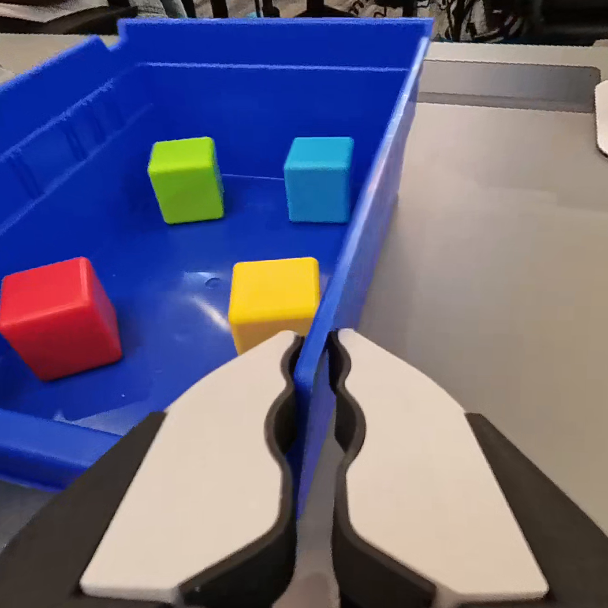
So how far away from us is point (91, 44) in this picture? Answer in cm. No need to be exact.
32
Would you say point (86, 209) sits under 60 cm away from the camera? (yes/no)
yes
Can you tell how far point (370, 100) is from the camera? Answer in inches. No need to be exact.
13
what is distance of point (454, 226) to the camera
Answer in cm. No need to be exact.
32
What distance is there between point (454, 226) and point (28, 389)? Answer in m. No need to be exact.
0.27
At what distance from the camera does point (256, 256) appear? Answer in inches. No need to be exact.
12
